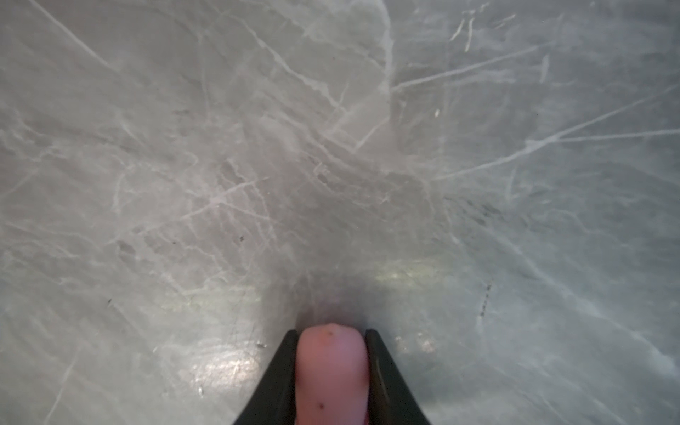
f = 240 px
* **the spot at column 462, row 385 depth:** 4.0 inches.
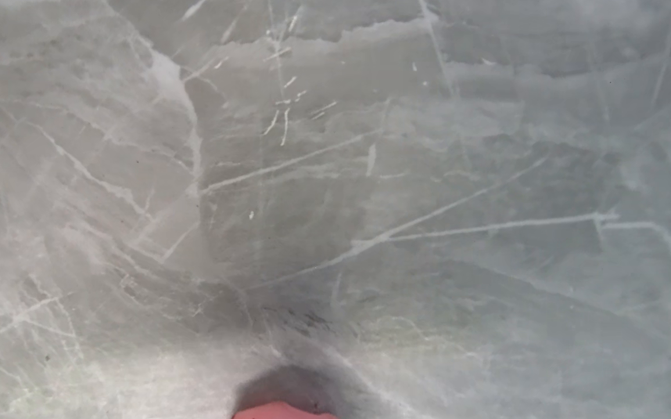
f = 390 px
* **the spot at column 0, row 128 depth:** 5.3 inches.
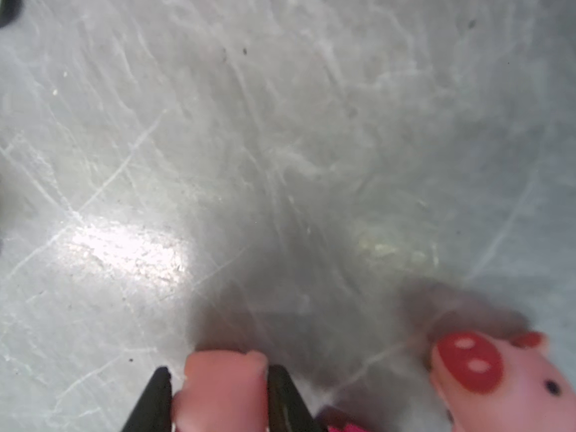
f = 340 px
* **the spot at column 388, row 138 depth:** 3.7 inches.
